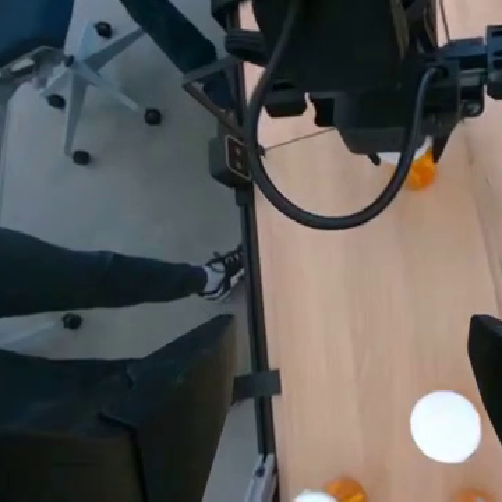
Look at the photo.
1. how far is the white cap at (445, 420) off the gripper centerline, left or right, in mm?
74 millimeters right.
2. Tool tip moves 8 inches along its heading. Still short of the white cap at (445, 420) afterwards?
No.
